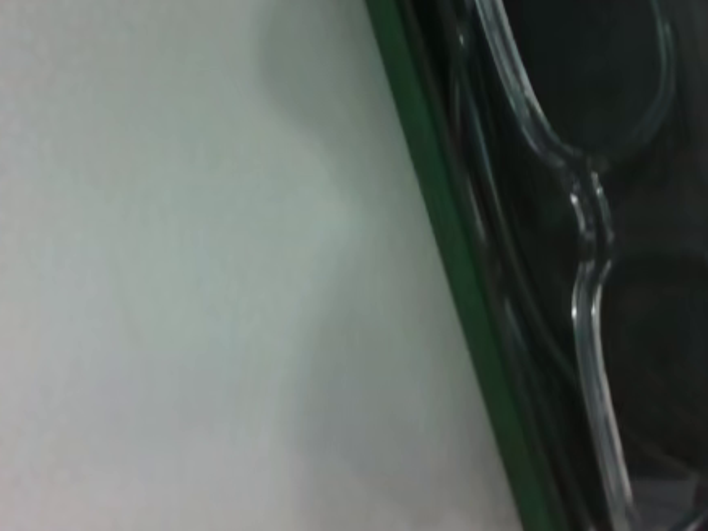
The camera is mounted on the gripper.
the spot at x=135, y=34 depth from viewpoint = 19 cm
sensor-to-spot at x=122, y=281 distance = 18 cm
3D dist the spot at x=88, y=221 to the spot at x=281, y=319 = 4 cm
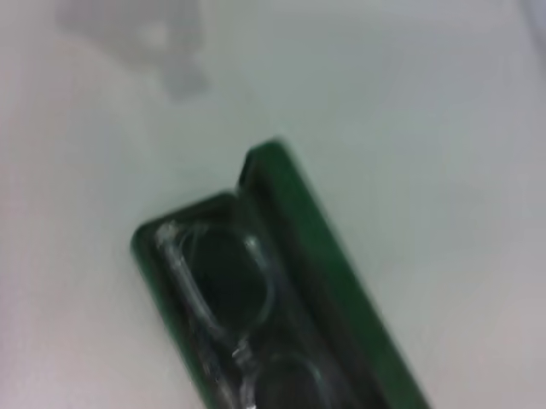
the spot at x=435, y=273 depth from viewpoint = 33 cm
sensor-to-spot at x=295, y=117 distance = 33 cm
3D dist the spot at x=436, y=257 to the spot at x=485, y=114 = 14 cm
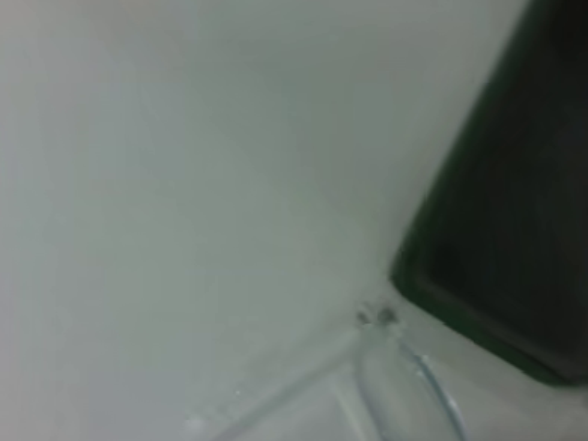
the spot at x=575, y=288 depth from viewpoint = 27 cm
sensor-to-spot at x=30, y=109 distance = 26 cm
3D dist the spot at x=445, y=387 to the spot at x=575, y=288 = 5 cm
